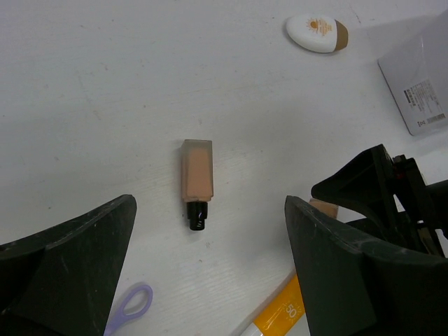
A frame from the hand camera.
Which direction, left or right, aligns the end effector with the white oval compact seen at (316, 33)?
Right, judging by the image.
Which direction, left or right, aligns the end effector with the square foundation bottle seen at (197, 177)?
Left, judging by the image.
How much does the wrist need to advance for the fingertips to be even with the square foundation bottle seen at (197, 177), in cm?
I'd say 10.3 centimetres.
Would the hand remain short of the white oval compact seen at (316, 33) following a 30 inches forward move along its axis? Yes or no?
no
